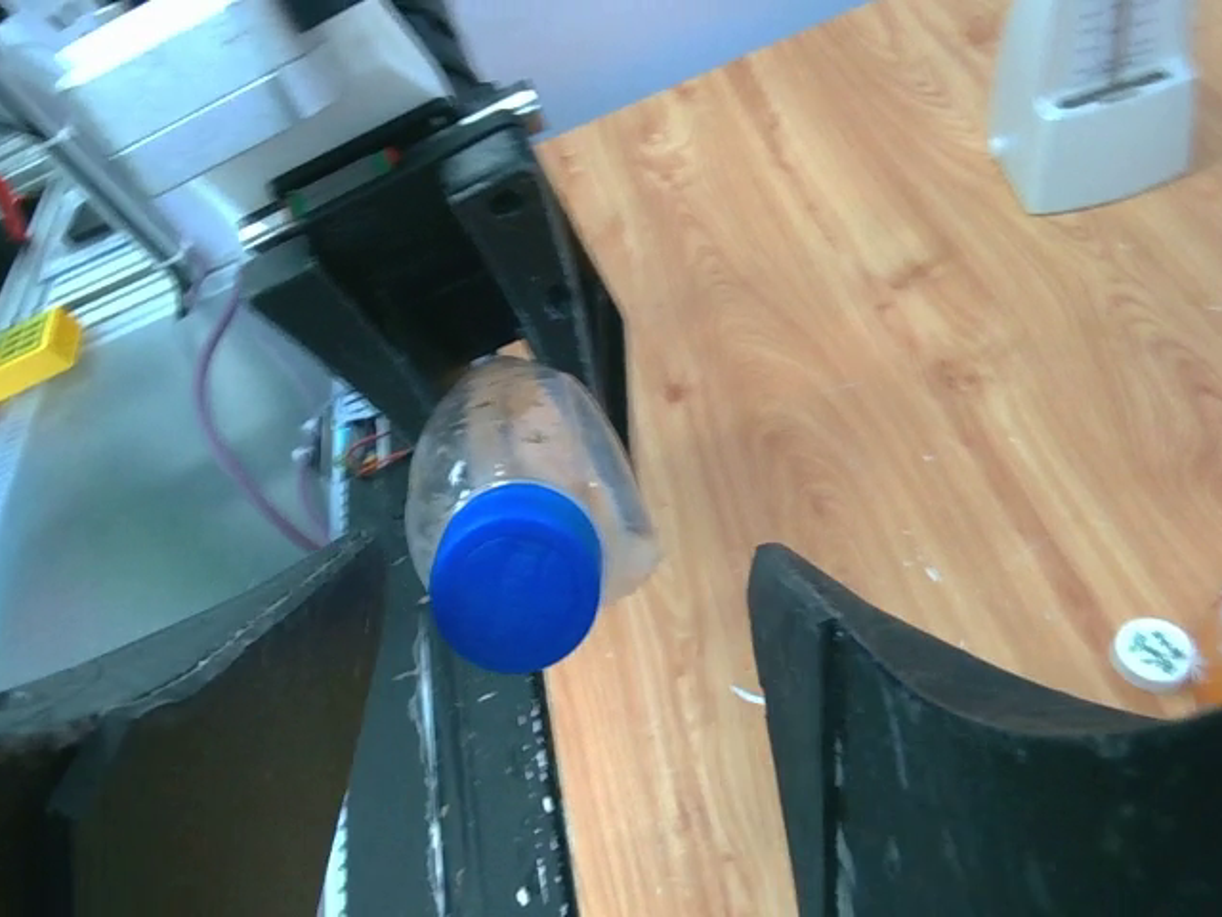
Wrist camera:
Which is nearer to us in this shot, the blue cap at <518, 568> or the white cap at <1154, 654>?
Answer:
The nearer one is the blue cap.
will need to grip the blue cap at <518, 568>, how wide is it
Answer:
I'd put it at 2.8 cm.
